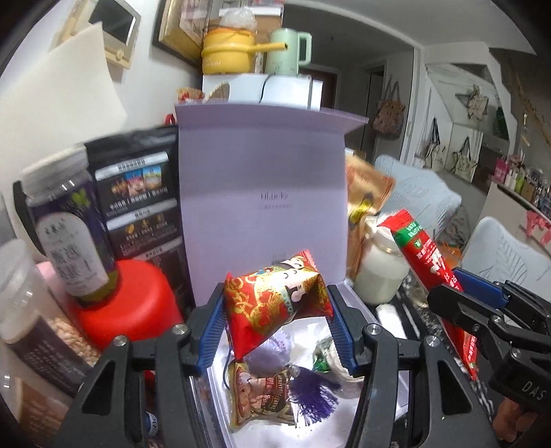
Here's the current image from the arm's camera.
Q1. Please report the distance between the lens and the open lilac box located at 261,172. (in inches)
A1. Around 9.6 in.

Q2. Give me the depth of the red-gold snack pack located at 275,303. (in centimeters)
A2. Around 8.7 cm.

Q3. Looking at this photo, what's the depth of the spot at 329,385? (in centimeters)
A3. Around 21.6 cm.

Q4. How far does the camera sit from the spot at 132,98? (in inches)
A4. Around 14.0 in.

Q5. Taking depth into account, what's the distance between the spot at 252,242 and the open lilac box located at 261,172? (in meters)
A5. Around 0.085 m.

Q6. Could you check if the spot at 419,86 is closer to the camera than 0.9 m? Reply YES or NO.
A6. NO.

